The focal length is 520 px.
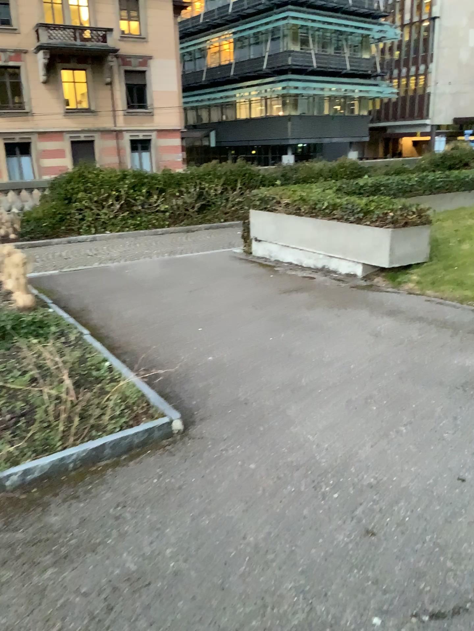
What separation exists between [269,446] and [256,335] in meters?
1.65

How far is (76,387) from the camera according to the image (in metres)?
3.21

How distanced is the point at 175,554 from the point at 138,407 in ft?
3.76

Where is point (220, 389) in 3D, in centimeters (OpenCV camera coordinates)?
(-10, 50, 325)

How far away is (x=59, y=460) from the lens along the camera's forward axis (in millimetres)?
2424

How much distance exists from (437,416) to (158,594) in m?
1.73

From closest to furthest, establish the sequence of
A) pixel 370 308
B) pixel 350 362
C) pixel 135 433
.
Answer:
pixel 135 433
pixel 350 362
pixel 370 308

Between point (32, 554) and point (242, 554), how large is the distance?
78 cm

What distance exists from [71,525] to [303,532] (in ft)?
3.01

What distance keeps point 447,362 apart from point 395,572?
6.38ft

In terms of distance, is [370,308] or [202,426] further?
[370,308]

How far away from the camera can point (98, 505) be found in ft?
7.19

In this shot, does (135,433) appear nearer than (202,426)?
Yes

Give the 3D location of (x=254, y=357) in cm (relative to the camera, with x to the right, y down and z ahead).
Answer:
(13, 35, 372)

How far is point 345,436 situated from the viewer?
263 cm

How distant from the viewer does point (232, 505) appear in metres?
2.16

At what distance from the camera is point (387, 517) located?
2061mm

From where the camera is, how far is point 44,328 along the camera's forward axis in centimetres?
411

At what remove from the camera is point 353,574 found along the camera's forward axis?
1796 millimetres

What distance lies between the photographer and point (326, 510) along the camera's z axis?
6.93 ft

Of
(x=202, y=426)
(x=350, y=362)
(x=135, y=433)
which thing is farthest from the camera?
(x=350, y=362)

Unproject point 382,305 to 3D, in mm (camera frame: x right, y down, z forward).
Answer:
(1315, -26, 4695)
